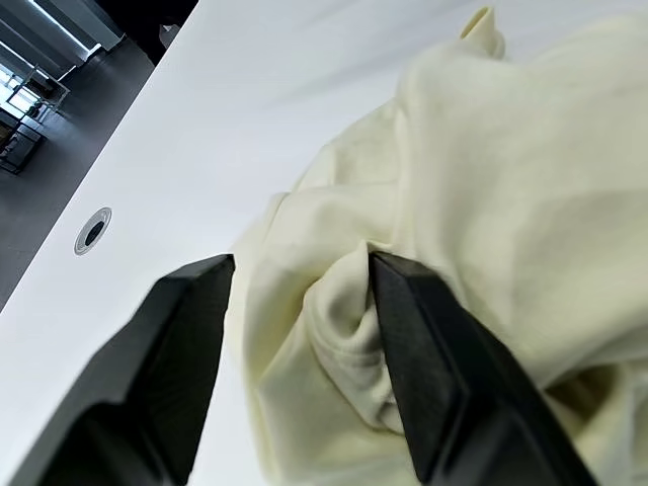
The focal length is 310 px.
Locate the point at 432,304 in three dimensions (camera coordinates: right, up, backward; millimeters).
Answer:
(23, -10, -64)

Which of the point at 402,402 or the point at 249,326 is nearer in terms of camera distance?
the point at 402,402

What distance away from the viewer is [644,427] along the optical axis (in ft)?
0.232

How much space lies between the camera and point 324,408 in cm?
9.0

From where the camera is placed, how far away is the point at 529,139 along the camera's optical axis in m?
0.090

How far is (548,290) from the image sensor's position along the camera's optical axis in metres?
0.074

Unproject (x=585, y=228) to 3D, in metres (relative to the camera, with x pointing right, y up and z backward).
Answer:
(0.064, 0.007, -0.075)

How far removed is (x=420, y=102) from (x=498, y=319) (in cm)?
7.3

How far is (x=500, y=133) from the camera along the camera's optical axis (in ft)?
0.299

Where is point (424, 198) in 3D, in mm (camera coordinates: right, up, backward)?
(30, 17, -90)

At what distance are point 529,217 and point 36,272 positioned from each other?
20.09 inches

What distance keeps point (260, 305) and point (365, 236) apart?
4.1 cm

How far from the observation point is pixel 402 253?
0.090 meters

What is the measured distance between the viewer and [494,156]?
0.293 ft

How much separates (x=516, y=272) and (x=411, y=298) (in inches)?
1.27

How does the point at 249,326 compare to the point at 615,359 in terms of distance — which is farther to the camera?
the point at 249,326

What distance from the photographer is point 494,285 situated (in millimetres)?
78

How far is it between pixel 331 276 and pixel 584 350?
62 millimetres

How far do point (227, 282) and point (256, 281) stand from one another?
0.050 feet

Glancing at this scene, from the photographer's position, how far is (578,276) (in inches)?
2.88
